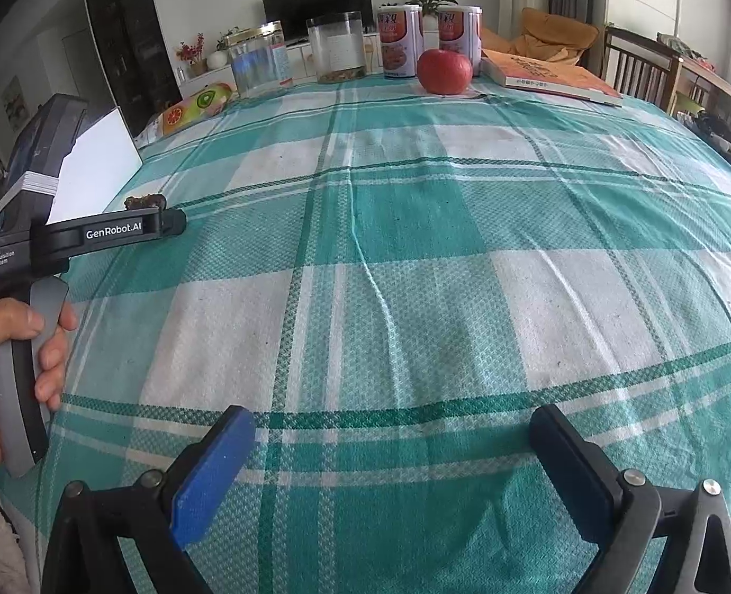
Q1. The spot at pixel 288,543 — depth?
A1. The camera is 3.3 in from the spot at pixel 288,543.

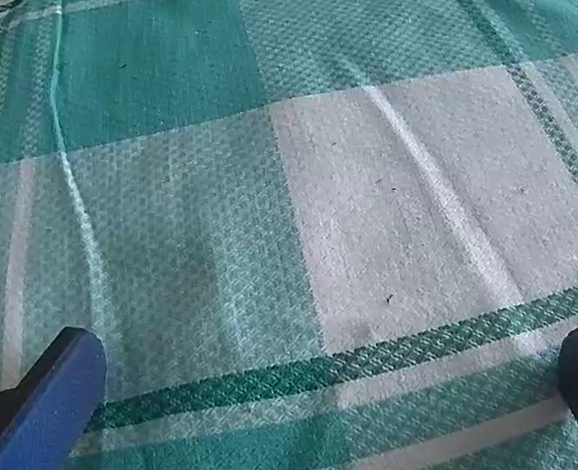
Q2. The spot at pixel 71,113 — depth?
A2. The camera is 6.2 in from the spot at pixel 71,113.

